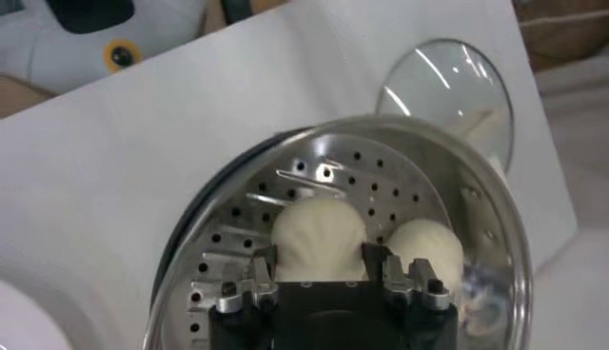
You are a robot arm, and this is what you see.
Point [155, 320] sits 21.0 cm from the camera.
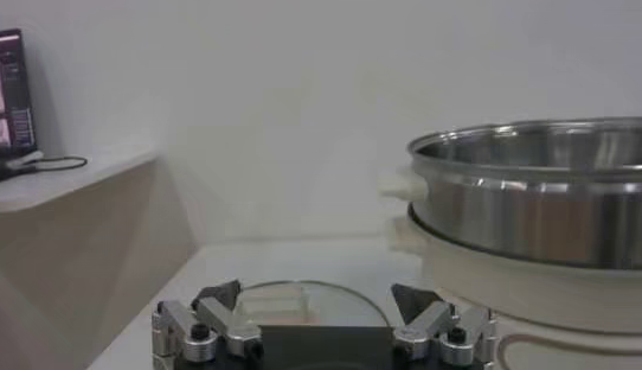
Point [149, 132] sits 77.5 cm from the camera.
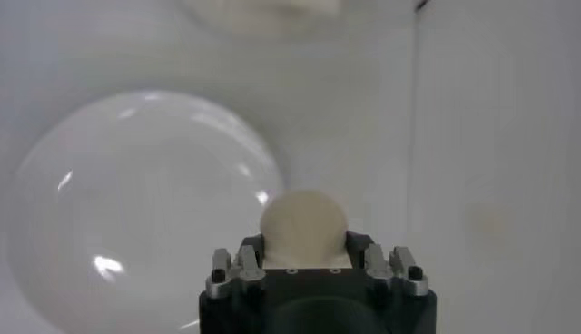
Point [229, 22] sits 40.4 cm from the camera.
